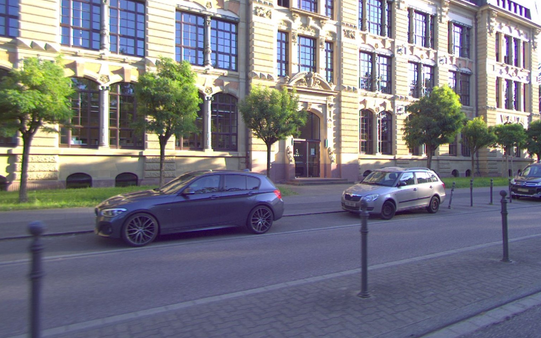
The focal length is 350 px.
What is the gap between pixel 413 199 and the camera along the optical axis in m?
11.3

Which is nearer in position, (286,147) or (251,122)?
(251,122)

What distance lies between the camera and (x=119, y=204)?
6.96 metres

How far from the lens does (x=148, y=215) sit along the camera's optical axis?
7197 millimetres

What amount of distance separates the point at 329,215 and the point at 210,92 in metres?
13.7

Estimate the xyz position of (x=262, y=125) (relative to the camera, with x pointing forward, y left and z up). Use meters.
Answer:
(16.50, 0.37, 2.01)

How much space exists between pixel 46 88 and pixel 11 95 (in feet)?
4.31

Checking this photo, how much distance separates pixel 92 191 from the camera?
1384cm

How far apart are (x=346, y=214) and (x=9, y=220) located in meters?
9.04

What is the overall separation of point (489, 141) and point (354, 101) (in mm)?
12126

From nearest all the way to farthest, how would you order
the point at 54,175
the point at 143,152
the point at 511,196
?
the point at 511,196, the point at 54,175, the point at 143,152

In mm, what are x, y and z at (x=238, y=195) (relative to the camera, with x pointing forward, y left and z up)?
(8052, 714, -586)

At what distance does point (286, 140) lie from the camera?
23309mm

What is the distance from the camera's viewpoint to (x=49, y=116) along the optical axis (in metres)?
12.7

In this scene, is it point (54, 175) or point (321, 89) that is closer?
point (54, 175)

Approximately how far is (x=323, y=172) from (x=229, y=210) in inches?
694

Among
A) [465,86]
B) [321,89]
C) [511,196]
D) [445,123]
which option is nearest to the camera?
[511,196]

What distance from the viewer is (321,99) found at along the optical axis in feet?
81.3

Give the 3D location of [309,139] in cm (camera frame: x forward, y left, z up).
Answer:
(2504, -281, 203)

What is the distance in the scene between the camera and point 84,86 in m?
21.2

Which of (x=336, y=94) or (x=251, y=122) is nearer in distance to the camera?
(x=251, y=122)

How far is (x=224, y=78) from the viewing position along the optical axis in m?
21.8

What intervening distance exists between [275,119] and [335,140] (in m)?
10.7
